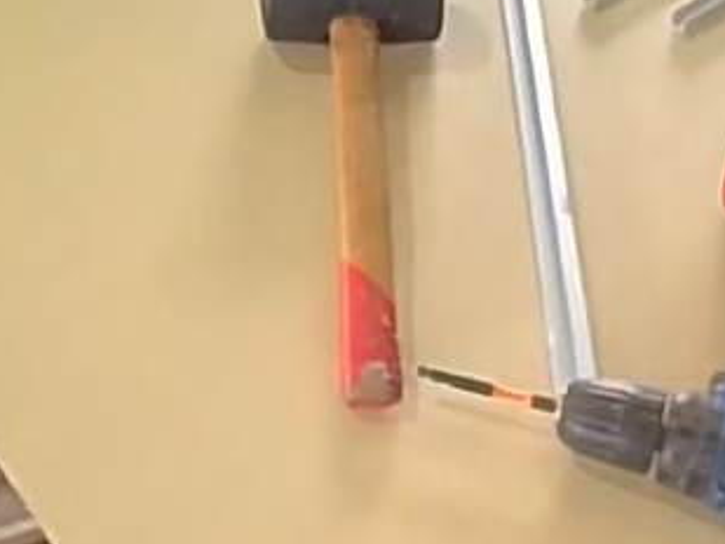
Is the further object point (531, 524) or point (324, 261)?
point (324, 261)

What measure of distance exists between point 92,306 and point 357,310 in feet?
0.469

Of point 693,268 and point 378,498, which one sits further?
point 693,268

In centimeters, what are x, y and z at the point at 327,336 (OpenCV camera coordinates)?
(-1.7, 3.2, 67.9)

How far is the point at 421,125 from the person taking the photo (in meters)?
0.789

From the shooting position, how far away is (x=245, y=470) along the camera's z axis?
2.114 feet

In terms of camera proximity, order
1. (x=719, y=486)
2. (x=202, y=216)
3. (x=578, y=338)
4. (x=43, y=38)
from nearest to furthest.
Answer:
(x=719, y=486), (x=578, y=338), (x=202, y=216), (x=43, y=38)

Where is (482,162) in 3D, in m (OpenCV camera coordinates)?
(0.070, -0.063, 0.769)

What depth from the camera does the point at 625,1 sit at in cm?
85.2

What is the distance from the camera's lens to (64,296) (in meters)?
0.710

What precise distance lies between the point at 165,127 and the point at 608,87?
0.269 meters

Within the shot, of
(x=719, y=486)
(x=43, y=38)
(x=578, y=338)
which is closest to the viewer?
(x=719, y=486)

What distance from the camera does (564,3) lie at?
85.0 cm

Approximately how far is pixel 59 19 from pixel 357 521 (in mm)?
397

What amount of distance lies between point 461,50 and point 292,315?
234 millimetres

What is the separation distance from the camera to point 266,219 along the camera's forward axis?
2.425 ft

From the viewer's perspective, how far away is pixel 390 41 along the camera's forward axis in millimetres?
789

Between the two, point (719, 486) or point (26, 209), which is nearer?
point (719, 486)

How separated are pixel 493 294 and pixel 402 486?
123 millimetres

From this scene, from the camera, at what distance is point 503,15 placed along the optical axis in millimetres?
845

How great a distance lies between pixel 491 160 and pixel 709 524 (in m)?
0.252

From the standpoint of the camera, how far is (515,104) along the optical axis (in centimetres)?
79.5

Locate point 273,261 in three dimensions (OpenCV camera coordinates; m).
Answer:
(-0.047, -0.006, 0.712)
